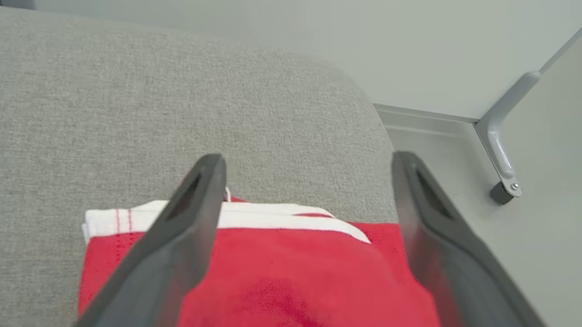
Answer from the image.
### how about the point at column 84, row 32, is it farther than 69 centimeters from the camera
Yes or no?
No

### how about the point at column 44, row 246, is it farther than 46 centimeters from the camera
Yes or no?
No

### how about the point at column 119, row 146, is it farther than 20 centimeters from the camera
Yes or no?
Yes

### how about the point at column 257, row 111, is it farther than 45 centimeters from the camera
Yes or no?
No

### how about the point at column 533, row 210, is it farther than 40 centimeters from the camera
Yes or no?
Yes

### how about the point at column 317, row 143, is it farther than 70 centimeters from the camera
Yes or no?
No

